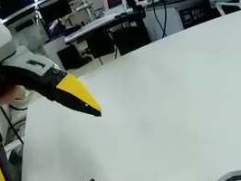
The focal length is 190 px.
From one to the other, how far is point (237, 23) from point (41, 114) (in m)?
0.651

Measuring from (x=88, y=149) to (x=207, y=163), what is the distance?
0.144 m

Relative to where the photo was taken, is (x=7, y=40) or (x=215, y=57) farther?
(x=215, y=57)

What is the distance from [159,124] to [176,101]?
0.051 meters

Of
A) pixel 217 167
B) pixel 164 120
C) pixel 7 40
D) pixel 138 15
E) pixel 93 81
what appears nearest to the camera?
pixel 217 167

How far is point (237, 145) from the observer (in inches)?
6.29

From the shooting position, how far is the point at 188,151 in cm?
17.7

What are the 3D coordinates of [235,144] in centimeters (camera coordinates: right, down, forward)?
(11.7, 4.7, 16.2)

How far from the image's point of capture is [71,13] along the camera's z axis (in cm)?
333.1

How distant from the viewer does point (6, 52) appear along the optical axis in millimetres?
180

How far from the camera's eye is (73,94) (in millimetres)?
163

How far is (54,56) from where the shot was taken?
365.4cm

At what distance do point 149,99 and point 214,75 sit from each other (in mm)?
120

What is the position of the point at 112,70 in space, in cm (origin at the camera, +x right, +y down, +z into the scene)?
(-1.8, -5.1, 48.1)

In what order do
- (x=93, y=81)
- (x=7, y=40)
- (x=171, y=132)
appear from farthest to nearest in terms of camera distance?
(x=93, y=81) > (x=171, y=132) > (x=7, y=40)

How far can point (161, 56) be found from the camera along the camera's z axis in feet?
1.472

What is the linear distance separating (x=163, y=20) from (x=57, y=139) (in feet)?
6.535

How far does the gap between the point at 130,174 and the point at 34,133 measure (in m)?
0.224

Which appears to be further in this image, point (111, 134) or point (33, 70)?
point (111, 134)

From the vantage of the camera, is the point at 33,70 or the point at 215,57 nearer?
the point at 33,70

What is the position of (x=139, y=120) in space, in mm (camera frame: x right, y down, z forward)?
(25, 40, 252)

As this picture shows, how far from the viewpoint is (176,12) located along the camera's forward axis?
1.780 m

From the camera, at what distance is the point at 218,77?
283mm
